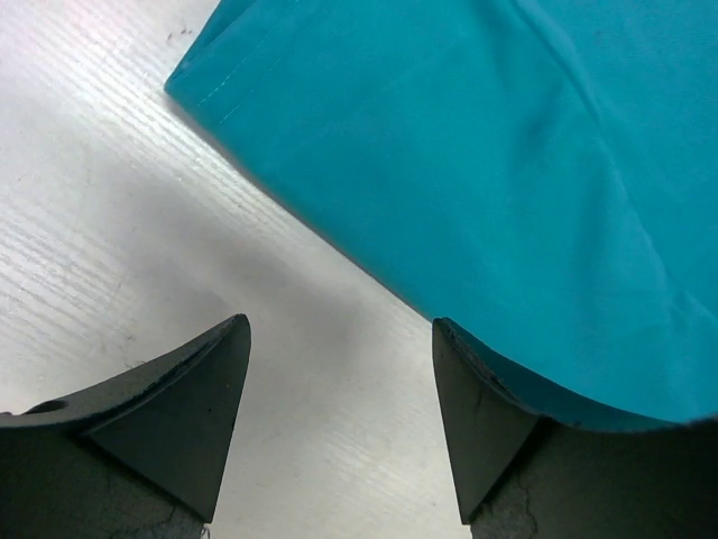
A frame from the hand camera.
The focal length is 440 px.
Query: How far across, left or right, is the teal cloth near (507, 156) from the jaws?
A: left: 7.5cm B: right: 7.5cm
Result: B
